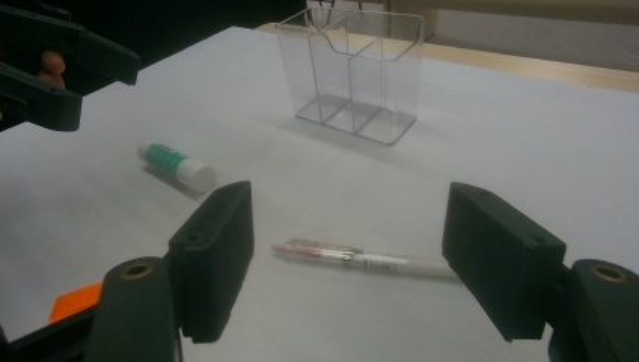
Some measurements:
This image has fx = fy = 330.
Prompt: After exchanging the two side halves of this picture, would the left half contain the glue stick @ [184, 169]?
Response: No

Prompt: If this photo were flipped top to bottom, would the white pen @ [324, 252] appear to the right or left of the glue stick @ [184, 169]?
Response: Right

